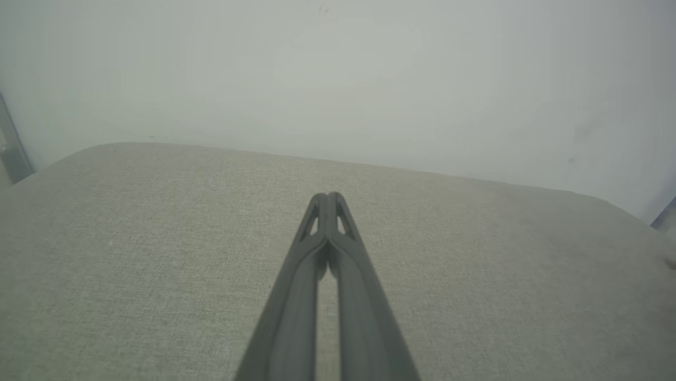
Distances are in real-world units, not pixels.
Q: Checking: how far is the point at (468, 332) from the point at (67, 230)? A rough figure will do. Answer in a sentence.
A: It's about 39 centimeters.
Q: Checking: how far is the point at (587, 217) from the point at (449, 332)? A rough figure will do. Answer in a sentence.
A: It's about 41 centimeters.
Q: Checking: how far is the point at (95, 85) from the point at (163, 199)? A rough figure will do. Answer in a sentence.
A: It's about 46 centimeters.
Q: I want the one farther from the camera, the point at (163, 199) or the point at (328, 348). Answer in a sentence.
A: The point at (163, 199) is more distant.
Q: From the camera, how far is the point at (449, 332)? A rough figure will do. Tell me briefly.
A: Estimated at 22 centimeters.
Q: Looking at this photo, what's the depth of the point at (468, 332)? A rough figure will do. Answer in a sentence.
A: It's about 22 centimeters away.
